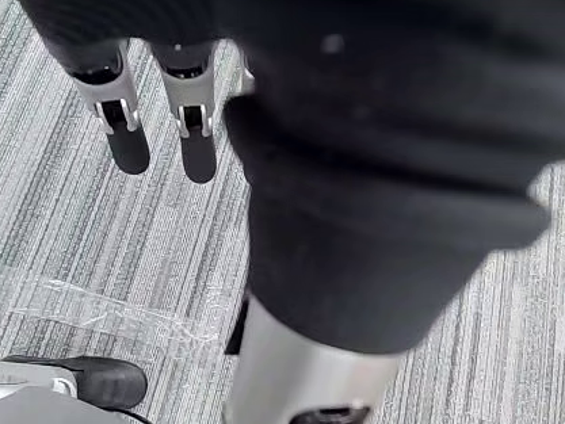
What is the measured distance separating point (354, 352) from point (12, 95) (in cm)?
64.3

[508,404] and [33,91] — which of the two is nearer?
[33,91]

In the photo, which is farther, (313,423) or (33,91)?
(33,91)

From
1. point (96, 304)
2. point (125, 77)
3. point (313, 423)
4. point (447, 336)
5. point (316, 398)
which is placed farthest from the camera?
point (447, 336)

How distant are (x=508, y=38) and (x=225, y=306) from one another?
567 mm

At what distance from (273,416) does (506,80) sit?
0.079 meters

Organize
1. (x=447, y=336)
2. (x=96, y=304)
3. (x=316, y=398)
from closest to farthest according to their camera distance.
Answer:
(x=316, y=398) → (x=96, y=304) → (x=447, y=336)

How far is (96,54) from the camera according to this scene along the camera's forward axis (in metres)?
0.110

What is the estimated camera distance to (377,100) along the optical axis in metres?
0.047

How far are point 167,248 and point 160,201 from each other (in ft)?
0.230

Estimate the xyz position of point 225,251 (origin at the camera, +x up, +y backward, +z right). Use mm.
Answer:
(-58, -599, -84)

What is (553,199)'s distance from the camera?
0.894 m

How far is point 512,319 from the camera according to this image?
774 millimetres

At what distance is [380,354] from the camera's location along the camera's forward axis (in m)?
0.066

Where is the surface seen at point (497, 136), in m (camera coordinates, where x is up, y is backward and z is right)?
(0.008, -0.047, 0.023)

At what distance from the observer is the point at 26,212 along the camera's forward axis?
518mm

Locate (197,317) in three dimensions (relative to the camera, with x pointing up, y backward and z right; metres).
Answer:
(-0.149, -0.559, -0.120)

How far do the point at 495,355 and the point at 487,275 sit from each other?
14.1cm

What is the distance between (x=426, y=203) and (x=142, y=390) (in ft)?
1.818

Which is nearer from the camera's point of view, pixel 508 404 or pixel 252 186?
pixel 252 186

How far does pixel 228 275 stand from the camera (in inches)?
23.29

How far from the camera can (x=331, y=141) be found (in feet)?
0.165

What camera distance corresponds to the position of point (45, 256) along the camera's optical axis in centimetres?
51.2
